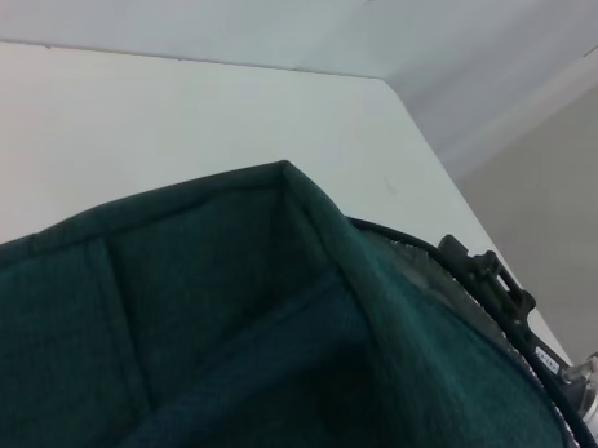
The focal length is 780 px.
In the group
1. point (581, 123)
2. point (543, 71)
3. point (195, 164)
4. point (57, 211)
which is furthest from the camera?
point (581, 123)

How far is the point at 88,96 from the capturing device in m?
0.529

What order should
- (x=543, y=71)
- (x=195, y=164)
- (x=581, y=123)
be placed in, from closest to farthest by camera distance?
(x=195, y=164) < (x=543, y=71) < (x=581, y=123)

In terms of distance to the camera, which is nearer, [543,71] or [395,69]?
[395,69]

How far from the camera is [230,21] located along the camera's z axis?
0.611m

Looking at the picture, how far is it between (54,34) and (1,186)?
13.0 cm

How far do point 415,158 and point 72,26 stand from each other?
0.447 m

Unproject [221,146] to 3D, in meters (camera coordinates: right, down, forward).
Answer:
(-0.061, -0.061, 0.611)

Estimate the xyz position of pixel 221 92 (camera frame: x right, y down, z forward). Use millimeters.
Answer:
(-64, -110, 651)

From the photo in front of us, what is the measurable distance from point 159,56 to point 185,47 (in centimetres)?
2.2

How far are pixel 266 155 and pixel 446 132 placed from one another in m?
0.676

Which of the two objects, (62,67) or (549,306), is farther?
(549,306)

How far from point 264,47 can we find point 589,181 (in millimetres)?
997

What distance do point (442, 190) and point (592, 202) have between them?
29.28 inches

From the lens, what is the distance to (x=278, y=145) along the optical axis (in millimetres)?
673

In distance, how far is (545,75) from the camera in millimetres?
1242

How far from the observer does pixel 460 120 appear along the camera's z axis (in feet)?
4.065

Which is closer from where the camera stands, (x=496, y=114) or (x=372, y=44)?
(x=372, y=44)

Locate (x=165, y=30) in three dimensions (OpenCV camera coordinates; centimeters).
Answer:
(-9.8, -14.4, 57.7)

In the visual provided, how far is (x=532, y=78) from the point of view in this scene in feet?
3.998

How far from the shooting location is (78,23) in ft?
1.700

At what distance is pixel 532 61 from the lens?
113.4 centimetres

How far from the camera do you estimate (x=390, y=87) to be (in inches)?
37.28
